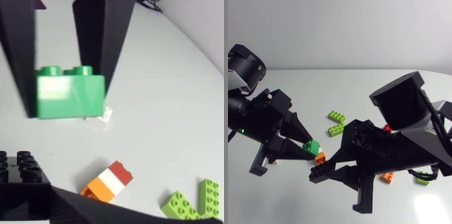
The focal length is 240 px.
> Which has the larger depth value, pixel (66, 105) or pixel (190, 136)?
Pixel (190, 136) is farther.
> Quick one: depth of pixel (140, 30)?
The camera is 27.8 inches from pixel (140, 30).
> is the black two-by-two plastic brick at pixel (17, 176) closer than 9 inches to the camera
Yes
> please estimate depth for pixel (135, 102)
17.5 inches or so.
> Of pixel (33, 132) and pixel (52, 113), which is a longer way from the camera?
Pixel (33, 132) is further.
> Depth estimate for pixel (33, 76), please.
Roughly 4.0 inches.
